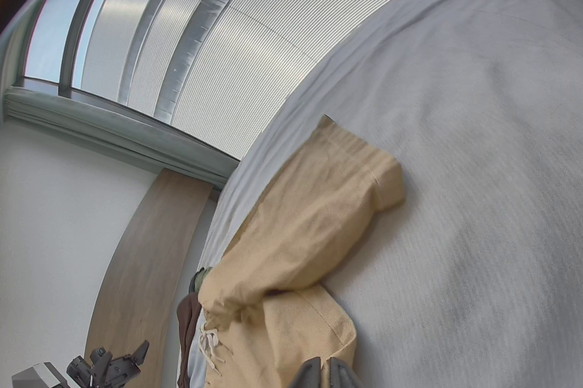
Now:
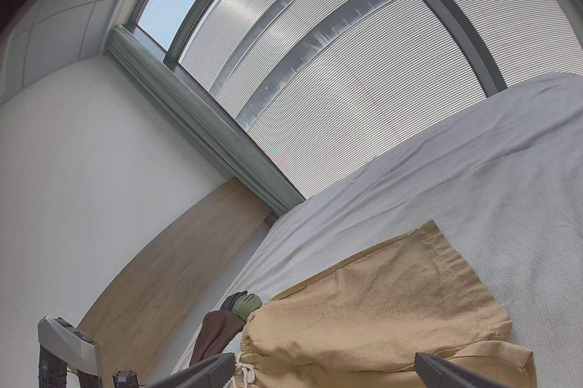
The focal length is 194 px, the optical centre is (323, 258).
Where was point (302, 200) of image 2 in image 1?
[237, 163]
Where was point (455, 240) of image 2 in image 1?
[348, 122]
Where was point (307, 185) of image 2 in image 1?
[240, 147]
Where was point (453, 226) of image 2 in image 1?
[347, 112]
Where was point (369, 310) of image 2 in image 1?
[280, 227]
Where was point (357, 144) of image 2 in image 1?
[271, 86]
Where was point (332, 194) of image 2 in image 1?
[259, 144]
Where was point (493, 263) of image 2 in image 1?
[383, 121]
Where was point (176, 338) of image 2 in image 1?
[169, 342]
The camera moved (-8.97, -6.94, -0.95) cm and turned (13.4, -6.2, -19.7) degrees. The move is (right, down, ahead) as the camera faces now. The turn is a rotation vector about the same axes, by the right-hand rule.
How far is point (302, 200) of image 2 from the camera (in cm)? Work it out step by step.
Match in image 1: (237, 163)
Lens distortion: too large to triangulate
Depth ≈ 133.7 cm
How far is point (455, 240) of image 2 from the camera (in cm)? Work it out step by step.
Match in image 1: (348, 122)
Lens distortion: too large to triangulate
Depth ≈ 24.9 cm
